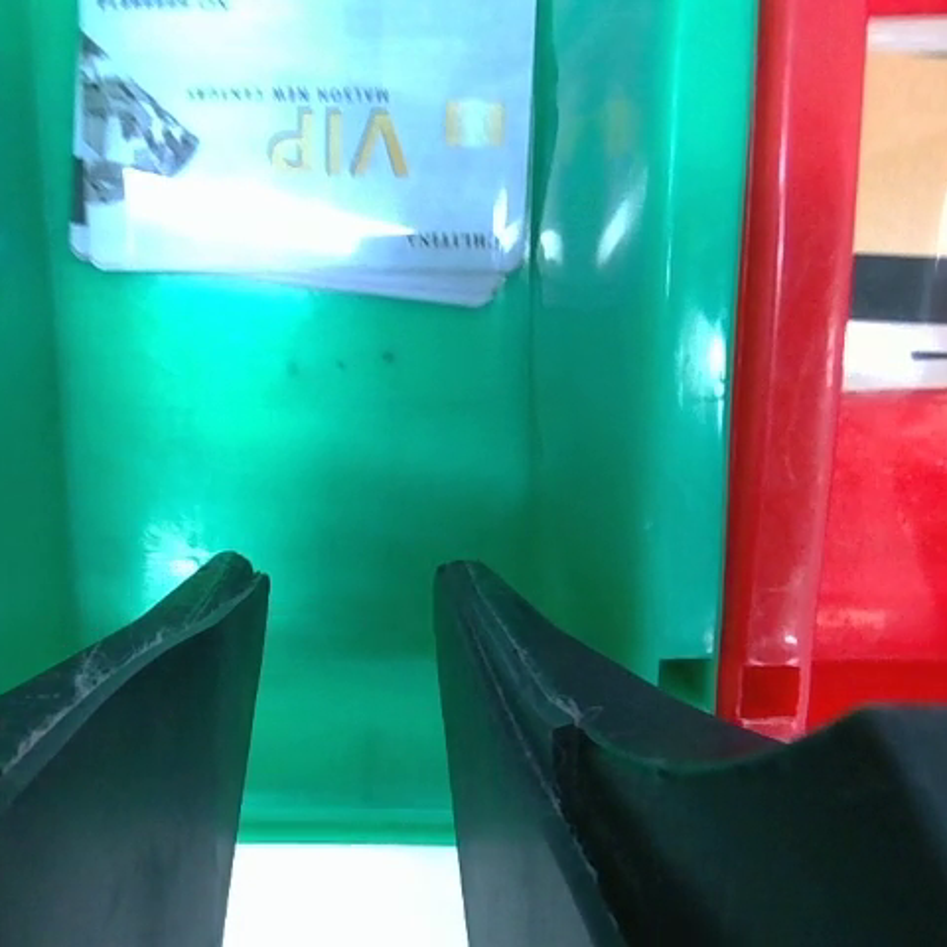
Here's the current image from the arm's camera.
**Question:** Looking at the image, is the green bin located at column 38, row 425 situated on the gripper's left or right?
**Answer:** left

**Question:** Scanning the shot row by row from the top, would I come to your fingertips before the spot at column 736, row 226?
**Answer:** no

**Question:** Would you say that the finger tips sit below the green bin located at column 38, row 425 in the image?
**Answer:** yes

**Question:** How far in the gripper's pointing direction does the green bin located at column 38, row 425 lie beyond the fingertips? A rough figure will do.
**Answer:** approximately 1 in

